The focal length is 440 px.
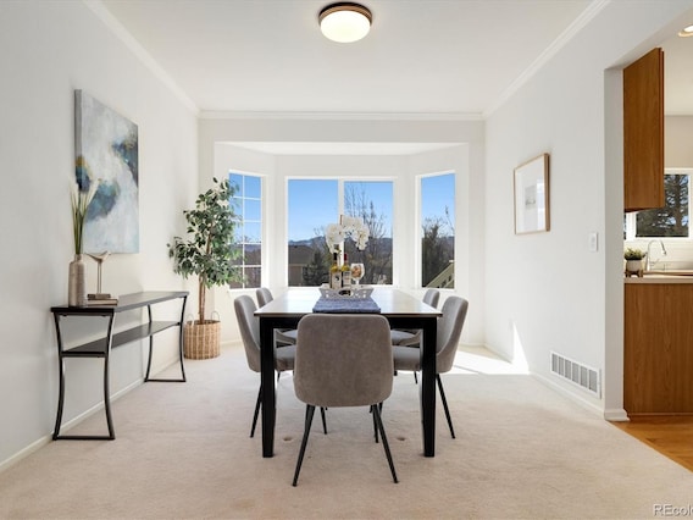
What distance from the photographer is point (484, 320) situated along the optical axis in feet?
17.3

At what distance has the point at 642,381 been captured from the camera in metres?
2.93

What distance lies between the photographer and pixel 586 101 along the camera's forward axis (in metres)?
3.11

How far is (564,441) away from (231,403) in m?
2.20

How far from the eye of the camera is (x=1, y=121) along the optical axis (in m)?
2.12

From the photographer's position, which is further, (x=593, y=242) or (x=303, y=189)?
(x=303, y=189)

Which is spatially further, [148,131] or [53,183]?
[148,131]

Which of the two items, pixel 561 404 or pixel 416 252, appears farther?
pixel 416 252

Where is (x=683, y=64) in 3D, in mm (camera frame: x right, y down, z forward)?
(2915, -1693, 3799)

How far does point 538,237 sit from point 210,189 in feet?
10.9

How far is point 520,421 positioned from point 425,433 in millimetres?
884

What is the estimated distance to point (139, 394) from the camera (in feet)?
11.0

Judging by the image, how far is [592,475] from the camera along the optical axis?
2.13 m

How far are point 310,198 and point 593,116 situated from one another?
3.74 metres

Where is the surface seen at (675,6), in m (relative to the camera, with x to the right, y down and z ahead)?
(1.73, -1.33, 2.31)

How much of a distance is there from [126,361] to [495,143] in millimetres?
4261

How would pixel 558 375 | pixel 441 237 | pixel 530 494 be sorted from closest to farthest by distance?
pixel 530 494 < pixel 558 375 < pixel 441 237

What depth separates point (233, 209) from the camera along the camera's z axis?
203 inches

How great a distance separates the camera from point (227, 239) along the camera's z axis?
454 cm

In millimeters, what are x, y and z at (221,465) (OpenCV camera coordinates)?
(-638, 1048, 2214)

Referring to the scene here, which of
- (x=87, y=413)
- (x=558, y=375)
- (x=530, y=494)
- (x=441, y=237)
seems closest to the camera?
(x=530, y=494)

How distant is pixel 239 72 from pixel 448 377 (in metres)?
3.35

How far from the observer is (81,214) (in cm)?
272
